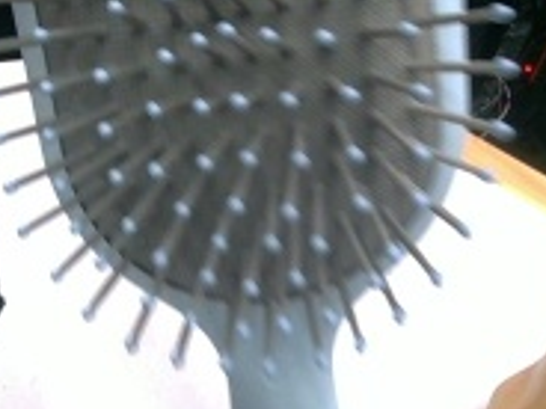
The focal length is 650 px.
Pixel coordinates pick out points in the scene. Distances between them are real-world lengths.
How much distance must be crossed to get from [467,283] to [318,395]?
0.242 meters

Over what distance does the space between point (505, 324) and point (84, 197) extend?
0.878 feet

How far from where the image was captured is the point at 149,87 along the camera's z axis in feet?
0.329

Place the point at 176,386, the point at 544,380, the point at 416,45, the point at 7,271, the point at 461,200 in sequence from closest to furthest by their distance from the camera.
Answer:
1. the point at 416,45
2. the point at 544,380
3. the point at 176,386
4. the point at 7,271
5. the point at 461,200

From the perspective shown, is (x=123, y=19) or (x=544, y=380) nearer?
(x=123, y=19)

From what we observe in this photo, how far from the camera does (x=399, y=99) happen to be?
95 millimetres

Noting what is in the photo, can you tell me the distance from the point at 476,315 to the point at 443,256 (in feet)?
0.150

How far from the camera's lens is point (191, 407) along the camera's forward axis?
24.1cm

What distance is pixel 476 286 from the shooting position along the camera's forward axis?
347 mm

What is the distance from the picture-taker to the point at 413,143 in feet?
0.315

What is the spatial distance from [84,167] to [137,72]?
1.9cm

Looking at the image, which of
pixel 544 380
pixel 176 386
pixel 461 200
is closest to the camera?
pixel 544 380

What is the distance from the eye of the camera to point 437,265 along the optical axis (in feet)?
1.162

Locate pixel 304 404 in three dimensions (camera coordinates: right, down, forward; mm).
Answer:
(6, 37, 124)

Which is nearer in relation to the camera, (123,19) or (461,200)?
(123,19)

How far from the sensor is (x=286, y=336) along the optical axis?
11.3 centimetres

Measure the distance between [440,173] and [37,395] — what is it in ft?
0.606

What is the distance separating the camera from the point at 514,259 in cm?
37.6

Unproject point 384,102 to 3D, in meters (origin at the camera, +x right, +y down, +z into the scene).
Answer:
(0.016, -0.015, 0.096)

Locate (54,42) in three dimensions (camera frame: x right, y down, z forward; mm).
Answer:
(-35, -26, 101)

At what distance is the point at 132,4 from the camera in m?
0.096

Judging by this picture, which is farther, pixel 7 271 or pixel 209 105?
pixel 7 271
